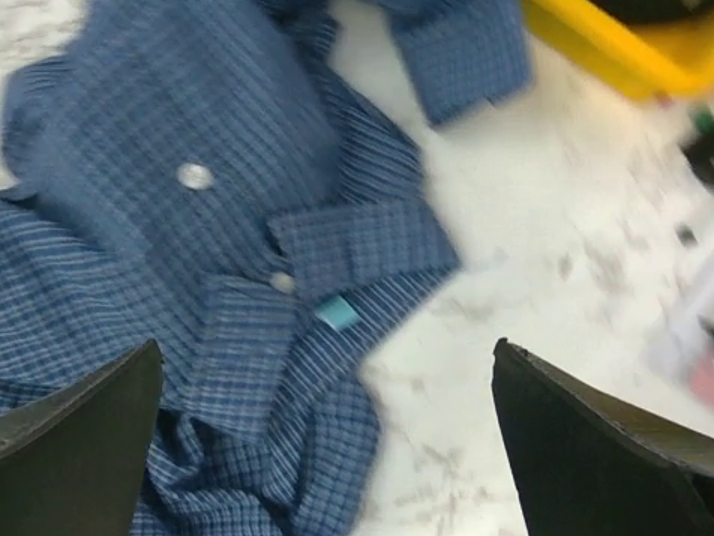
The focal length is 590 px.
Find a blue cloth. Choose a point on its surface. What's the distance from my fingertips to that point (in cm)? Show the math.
Where the fingertips would meet: pixel (325, 359), depth ≈ 14.9 cm
Blue cloth: pixel (194, 65), depth ≈ 30.0 cm
Ahead = object depth - fingertip depth = 30.0 - 14.9 = 15.1 cm
Right of the fingertips ≈ -7.0 cm
Down from the fingertips ≈ -13.0 cm
Straight-line distance = √(ahead² + right² + down²) = √(15.1² + (-7.0)² + (-13.0)²) = 21.1 cm
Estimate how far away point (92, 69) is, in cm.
28.9
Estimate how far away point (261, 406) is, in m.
0.330
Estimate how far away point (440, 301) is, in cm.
37.4
